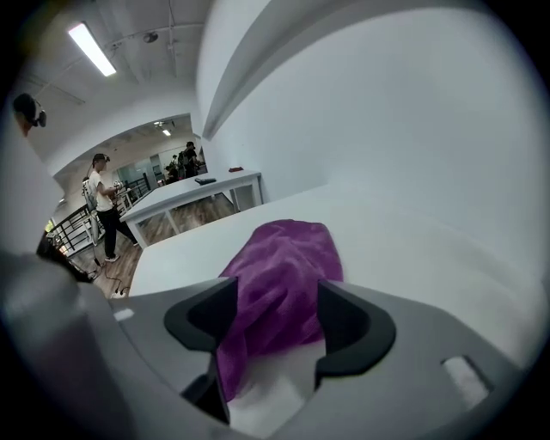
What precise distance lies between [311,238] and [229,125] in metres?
1.440

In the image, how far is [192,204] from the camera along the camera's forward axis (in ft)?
8.614

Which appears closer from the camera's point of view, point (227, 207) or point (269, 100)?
point (269, 100)

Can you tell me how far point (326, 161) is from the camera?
427 mm

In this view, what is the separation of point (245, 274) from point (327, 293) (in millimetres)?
81

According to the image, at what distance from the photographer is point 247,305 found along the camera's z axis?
0.331 feet

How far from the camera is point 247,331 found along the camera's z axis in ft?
0.312

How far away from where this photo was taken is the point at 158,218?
2.206 m

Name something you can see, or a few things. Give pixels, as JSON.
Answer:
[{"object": "purple cloth", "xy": [281, 257]}]

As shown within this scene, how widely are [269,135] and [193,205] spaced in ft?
8.566

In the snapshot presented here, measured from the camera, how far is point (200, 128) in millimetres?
2266

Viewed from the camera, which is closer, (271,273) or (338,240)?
(271,273)

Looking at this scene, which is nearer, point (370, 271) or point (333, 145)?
point (370, 271)

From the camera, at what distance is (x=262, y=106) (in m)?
0.602

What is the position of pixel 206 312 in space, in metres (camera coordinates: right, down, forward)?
(-0.037, 0.050, 0.053)

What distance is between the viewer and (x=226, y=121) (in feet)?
3.778

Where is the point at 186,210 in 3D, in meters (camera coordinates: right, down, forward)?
(-1.918, -0.130, 2.377)

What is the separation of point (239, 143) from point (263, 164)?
450 millimetres
